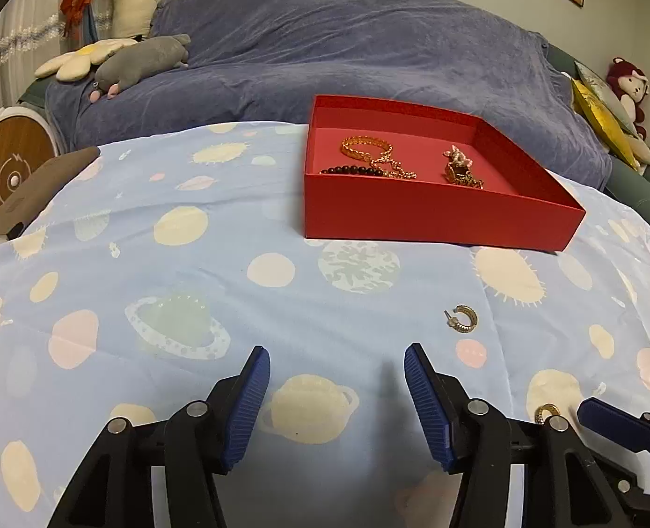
<question>How far back from the lens is pixel (240, 274), in millimetres?</question>
<answer>approx. 174 mm</answer>
<question>Which object lies further away from the lens, pixel (285, 438) or pixel (308, 175)?</question>
<answer>pixel (308, 175)</answer>
<question>Distance of pixel (151, 68) relative to pixel (467, 144), in millimetres?</question>
<answer>approx. 1129 mm</answer>
<question>Does the camera see pixel (151, 68) at a greater distance than pixel (468, 410)?</question>
<answer>yep</answer>
